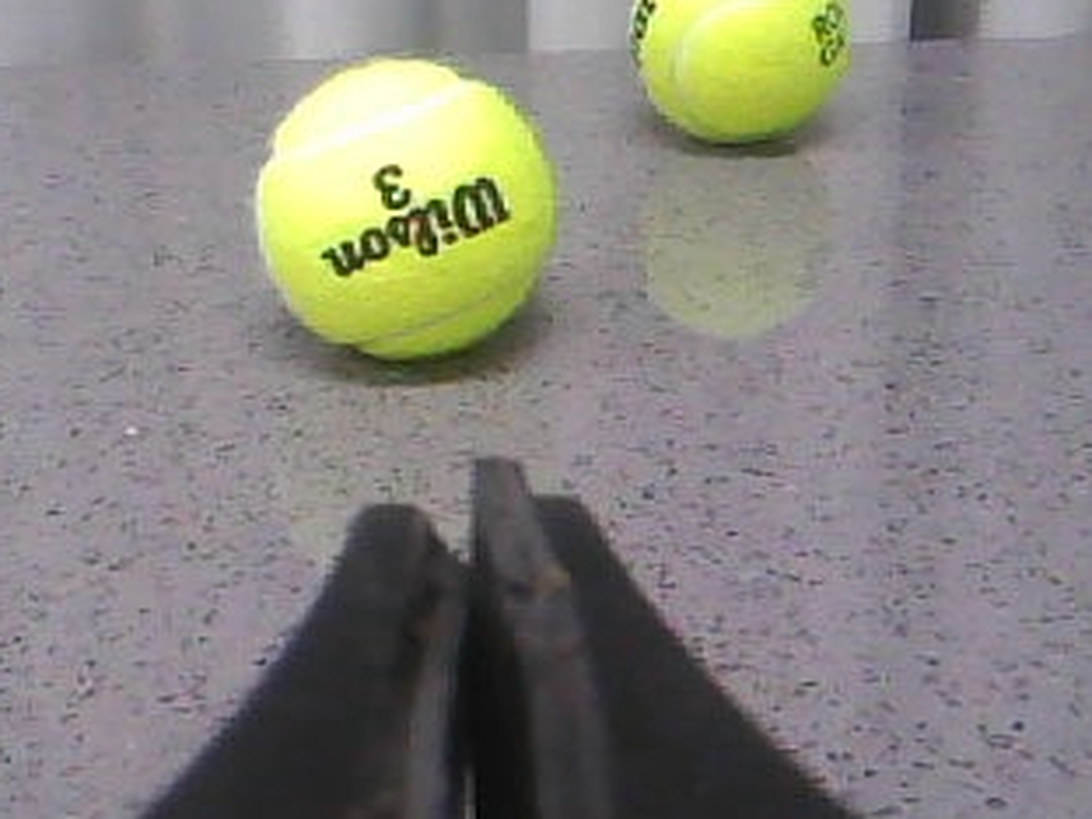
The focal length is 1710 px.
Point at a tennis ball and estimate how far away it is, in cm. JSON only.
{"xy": [407, 197], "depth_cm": 36.4}
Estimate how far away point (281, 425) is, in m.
0.368
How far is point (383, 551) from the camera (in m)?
0.110
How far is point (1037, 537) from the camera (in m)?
0.316
